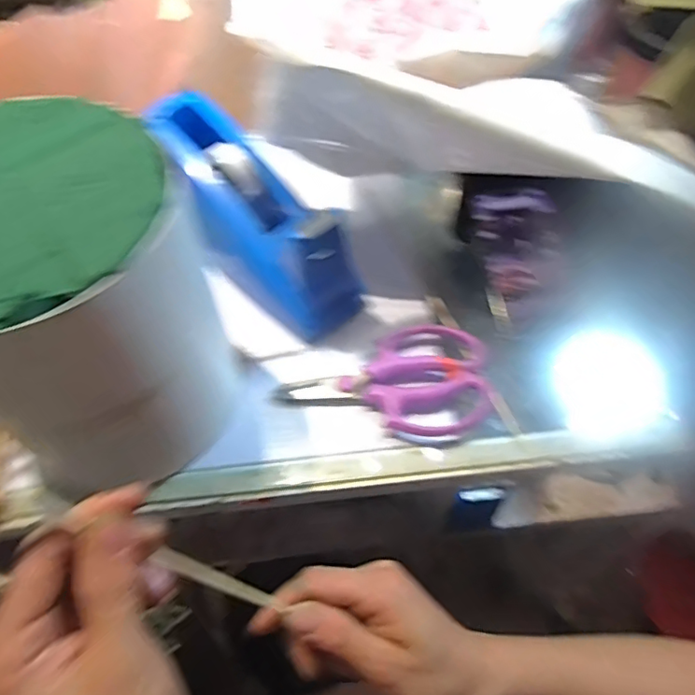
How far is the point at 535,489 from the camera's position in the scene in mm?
556

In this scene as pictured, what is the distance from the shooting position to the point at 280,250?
1.439ft

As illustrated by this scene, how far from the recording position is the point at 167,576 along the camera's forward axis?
0.770 feet

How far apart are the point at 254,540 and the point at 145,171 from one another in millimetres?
366

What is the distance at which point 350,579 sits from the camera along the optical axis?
0.290m

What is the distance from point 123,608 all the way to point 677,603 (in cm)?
107.9

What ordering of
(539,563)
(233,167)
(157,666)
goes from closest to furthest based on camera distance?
(157,666), (233,167), (539,563)

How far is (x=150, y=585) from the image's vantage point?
0.743 feet

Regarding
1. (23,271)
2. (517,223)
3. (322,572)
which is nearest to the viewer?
(23,271)

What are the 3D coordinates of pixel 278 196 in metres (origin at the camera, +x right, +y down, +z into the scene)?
(-0.054, -0.119, 0.451)

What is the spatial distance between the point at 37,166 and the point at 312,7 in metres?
0.678

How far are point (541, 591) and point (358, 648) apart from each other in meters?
0.866

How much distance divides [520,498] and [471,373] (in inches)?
7.64

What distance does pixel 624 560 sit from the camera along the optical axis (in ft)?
3.300

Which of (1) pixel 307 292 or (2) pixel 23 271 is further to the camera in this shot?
(1) pixel 307 292

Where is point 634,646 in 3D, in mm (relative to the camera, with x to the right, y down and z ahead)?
(176, 183, 338)

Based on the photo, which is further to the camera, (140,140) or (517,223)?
(517,223)

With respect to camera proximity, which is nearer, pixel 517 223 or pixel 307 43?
pixel 517 223

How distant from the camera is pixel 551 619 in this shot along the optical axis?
1.000 meters

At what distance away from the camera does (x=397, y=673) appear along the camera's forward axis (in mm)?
277

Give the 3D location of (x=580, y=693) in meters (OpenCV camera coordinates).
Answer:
(0.128, 0.190, 0.303)

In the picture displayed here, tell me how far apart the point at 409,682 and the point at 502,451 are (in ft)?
0.569

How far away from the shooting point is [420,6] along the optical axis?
779mm
